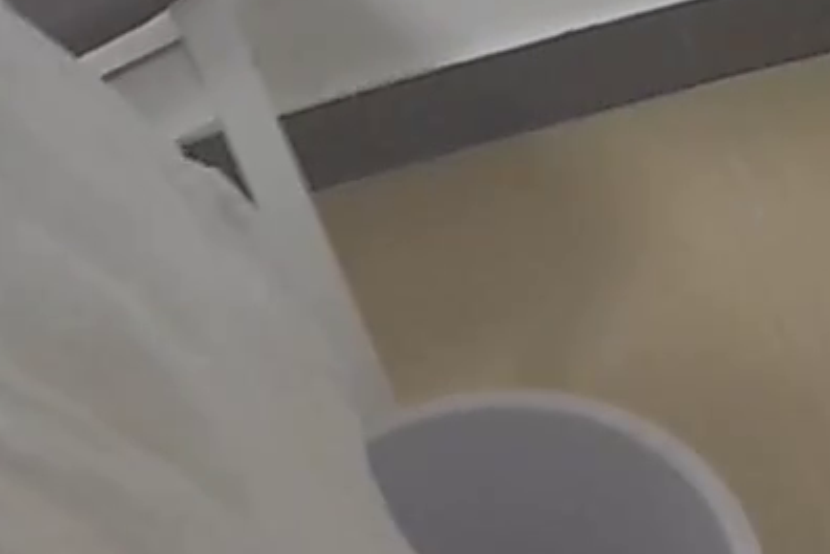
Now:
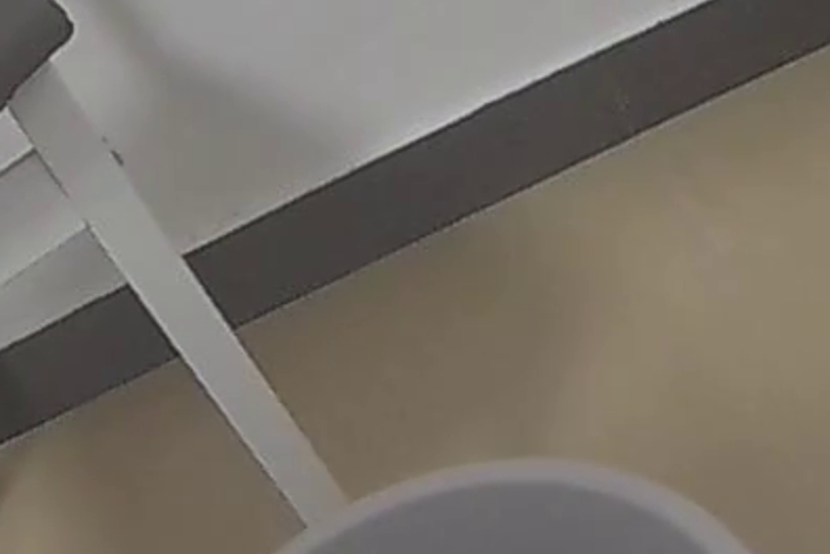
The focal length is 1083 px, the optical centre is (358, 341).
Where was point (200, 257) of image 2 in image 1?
[291, 121]
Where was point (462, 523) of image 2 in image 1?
[503, 435]
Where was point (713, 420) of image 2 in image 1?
[723, 372]
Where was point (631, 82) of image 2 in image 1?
[707, 37]
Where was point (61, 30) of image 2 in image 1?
out of view
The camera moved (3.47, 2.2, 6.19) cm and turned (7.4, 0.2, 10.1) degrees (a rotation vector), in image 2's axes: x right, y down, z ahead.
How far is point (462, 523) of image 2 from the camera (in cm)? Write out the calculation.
Match in image 1: (503, 435)
Lens distortion: small
Corrected for the turn = (503, 435) rotated by (-7.4, -0.2, -10.1) degrees = (529, 550)
Parallax in x = 529 - 462 = 67 px
Pixels from centre = 529 - 358 = 171 px
Depth = (focal length × move right - pixels from centre × move ahead) / parallax = (1083 × 3.47 - 171 × 6.19) / 67 = (3758.01 - 1058.49) / 67 = 2699.52 / 67 = 40.3 cm
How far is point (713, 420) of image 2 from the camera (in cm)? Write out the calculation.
Match in image 1: (723, 372)
Lens distortion: too large to triangulate
Depth ≈ 68.5 cm
